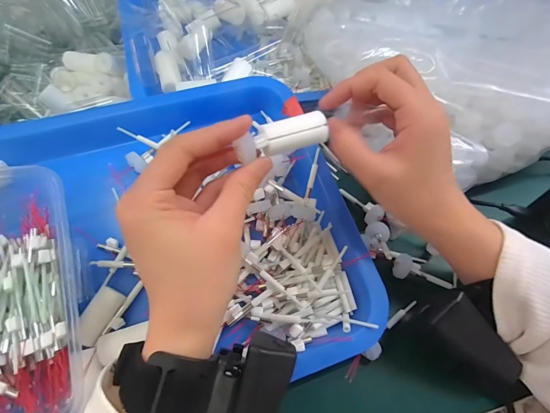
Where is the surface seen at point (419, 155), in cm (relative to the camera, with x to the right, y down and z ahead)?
(9.1, -3.2, 20.2)

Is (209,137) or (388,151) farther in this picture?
(388,151)

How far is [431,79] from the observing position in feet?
0.909

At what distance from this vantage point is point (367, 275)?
0.249 metres

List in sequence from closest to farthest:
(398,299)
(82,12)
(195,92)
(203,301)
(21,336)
(203,301)
(21,336)
(398,299)
(195,92)
(82,12)

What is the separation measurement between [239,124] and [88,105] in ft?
0.779

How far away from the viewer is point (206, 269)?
0.165 m

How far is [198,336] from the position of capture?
16.3 cm

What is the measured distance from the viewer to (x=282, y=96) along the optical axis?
316mm

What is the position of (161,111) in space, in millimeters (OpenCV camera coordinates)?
(-109, -90, 307)

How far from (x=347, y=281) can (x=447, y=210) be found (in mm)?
93

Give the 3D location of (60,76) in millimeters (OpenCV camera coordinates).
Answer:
(-241, -145, 359)

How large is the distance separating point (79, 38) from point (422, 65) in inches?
16.00

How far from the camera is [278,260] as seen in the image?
0.267 meters

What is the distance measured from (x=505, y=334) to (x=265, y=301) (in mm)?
163

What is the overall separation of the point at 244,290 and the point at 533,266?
19.7 cm

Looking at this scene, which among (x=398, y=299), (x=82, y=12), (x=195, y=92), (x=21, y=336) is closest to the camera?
(x=21, y=336)

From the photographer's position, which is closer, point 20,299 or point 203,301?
point 203,301

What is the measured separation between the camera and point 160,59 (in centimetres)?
32.0

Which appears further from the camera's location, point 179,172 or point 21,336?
point 21,336

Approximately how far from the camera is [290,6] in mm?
402

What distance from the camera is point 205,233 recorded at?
164 millimetres

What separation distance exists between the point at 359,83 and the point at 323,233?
120mm
